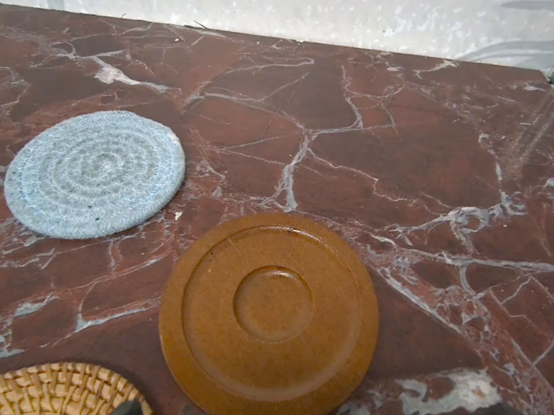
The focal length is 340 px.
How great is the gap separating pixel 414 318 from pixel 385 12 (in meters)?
0.342

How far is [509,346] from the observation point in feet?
0.560

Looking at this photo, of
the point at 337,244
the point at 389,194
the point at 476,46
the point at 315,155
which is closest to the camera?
the point at 337,244

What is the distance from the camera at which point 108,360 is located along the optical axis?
0.165 m

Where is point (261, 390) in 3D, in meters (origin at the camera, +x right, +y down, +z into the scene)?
(-0.006, 0.075, 0.148)

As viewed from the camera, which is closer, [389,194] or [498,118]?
[389,194]

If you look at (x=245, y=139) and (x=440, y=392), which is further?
(x=245, y=139)

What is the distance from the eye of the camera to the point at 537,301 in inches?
7.40

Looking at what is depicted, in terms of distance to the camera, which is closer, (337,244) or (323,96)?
(337,244)

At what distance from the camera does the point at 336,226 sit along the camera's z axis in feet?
0.720

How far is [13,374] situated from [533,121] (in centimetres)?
41.1

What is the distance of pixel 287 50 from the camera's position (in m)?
0.358

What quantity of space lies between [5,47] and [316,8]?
0.301m

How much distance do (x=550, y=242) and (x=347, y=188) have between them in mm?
142

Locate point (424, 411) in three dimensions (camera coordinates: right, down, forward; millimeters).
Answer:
(70, 90, 151)

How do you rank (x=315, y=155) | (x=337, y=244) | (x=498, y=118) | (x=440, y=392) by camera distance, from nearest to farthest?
(x=440, y=392) < (x=337, y=244) < (x=315, y=155) < (x=498, y=118)

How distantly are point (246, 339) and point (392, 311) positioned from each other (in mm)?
81

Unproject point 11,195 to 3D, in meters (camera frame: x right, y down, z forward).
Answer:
(-0.154, -0.006, 0.217)

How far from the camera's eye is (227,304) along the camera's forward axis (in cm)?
17.4

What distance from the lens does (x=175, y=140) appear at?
0.257 meters

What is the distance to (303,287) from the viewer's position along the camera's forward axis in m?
0.182

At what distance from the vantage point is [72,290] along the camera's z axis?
18.7 cm

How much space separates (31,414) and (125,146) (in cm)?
15.7
